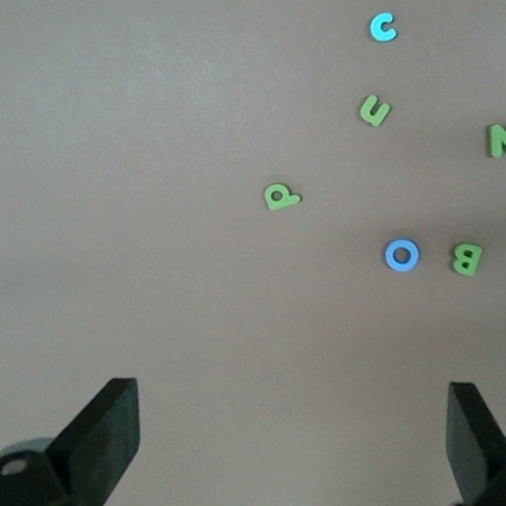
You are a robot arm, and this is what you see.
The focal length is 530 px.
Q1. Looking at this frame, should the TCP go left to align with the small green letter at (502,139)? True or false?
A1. False.

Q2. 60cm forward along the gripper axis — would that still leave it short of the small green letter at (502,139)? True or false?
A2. False.

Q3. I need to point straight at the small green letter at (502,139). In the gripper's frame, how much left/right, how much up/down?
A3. 18.0cm right and 10.0cm up.

